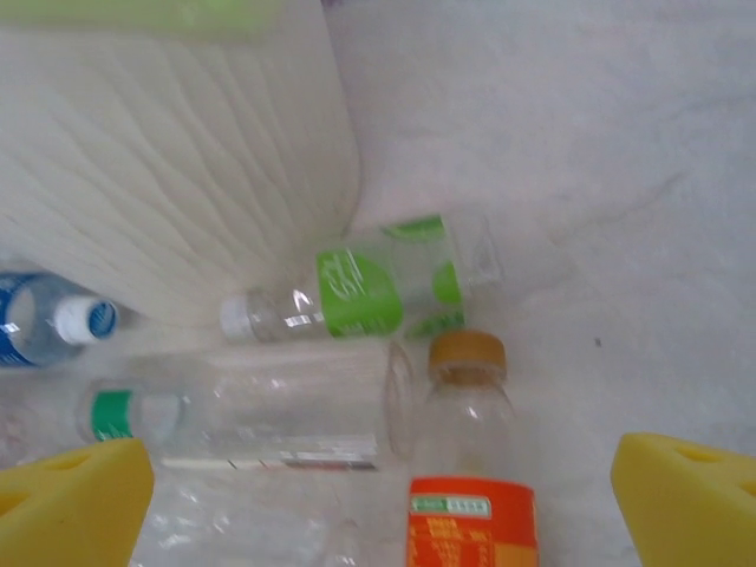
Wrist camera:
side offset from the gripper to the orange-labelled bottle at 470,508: right 0.04 metres
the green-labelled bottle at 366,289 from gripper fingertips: 0.15 metres
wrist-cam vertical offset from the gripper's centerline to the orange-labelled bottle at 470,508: down 0.09 metres
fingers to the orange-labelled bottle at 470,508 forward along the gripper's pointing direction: 0.06 metres
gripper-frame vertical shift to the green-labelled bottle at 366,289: down 0.04 metres
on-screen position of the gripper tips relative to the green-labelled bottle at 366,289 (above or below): below
